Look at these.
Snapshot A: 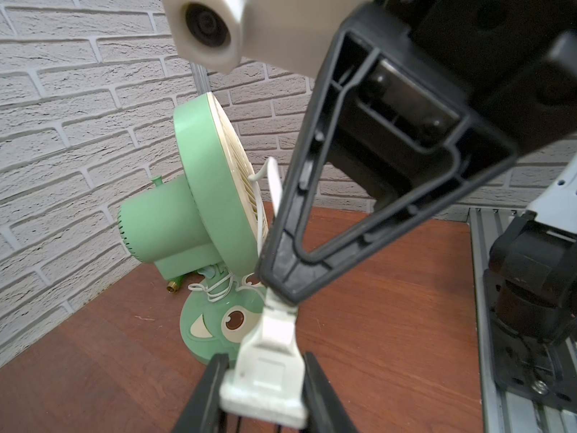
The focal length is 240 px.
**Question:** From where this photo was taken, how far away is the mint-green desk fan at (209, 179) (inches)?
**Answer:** 8.8 in

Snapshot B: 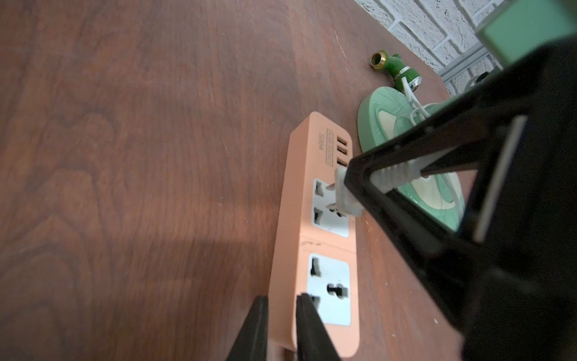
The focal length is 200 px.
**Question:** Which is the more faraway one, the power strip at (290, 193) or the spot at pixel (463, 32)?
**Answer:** The spot at pixel (463, 32)

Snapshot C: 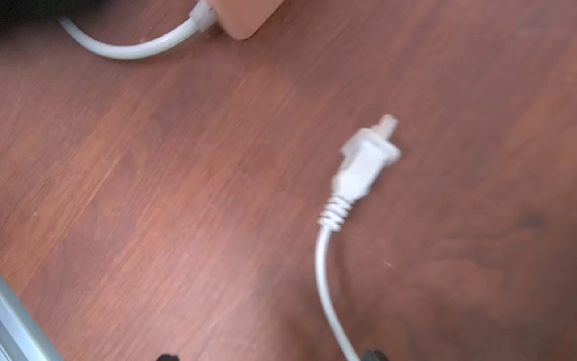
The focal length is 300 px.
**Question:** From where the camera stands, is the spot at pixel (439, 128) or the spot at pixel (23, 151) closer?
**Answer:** The spot at pixel (439, 128)

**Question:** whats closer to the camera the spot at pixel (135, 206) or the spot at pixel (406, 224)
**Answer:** The spot at pixel (406, 224)

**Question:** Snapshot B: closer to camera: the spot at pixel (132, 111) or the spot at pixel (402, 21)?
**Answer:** The spot at pixel (132, 111)

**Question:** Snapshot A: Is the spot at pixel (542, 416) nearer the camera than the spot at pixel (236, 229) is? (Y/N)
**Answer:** N

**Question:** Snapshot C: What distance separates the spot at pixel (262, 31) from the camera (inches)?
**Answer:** 7.4 in

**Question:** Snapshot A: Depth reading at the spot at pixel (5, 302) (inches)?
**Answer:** 15.6 in

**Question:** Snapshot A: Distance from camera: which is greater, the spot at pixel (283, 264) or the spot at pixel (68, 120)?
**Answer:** The spot at pixel (68, 120)

